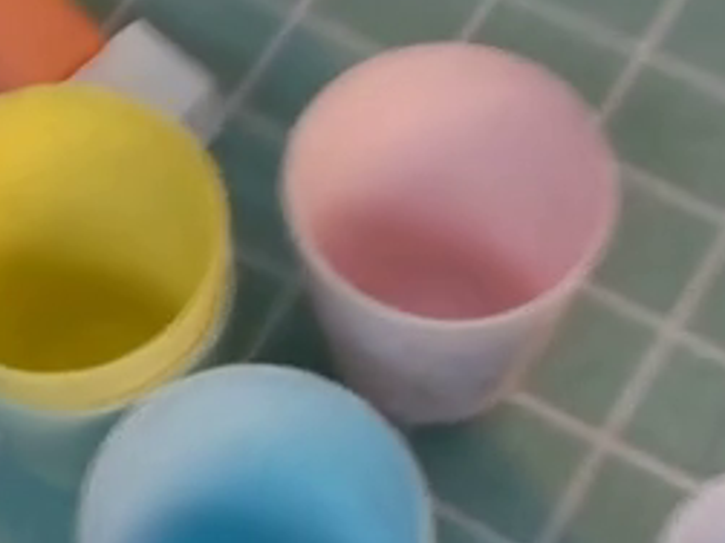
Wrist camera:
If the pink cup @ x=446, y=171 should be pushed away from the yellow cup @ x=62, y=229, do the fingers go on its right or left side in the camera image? Left
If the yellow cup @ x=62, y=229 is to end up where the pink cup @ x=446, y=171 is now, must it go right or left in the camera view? Right
